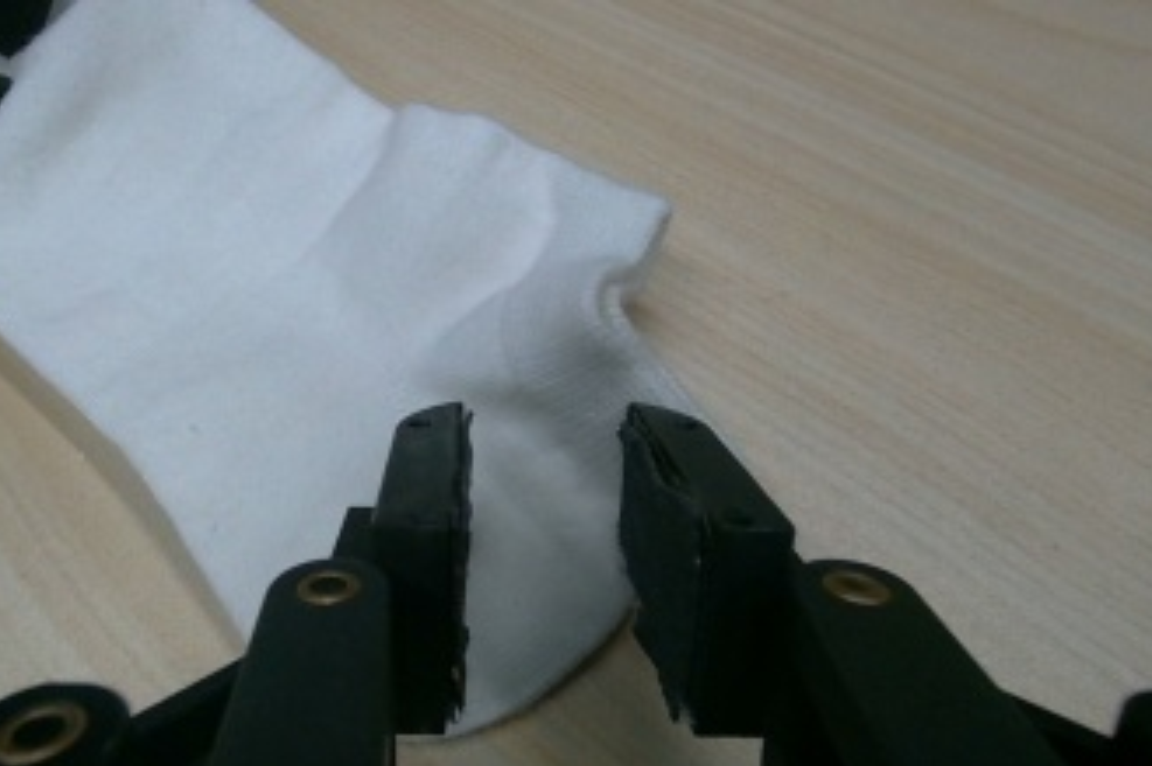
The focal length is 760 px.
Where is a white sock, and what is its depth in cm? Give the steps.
Pixel: (274, 260)
Edge pixels: (186, 542), (391, 113)
Apparent size = √((391 - 186)² + (542 - 113)²) = 475 px
Physical size ≈ 8.6 cm
Depth = focal length × physical size / apparent size = 760 × 8.6 / 475 = 13.8 cm
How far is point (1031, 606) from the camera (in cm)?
10.6
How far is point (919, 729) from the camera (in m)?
0.052
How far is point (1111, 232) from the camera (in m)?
0.132
